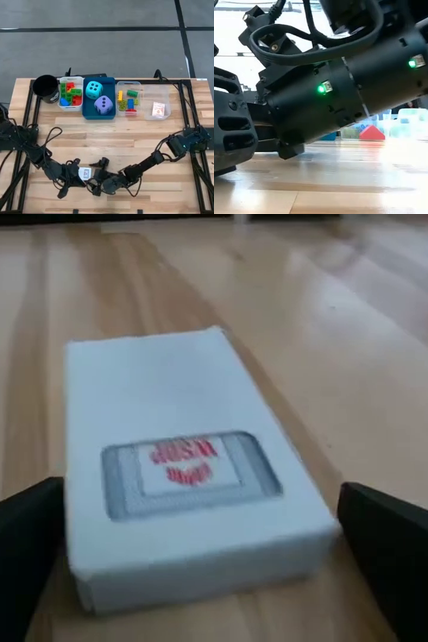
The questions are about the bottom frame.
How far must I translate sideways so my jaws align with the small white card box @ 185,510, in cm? 0.6 cm to the left
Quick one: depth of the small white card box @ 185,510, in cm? 8.8 cm
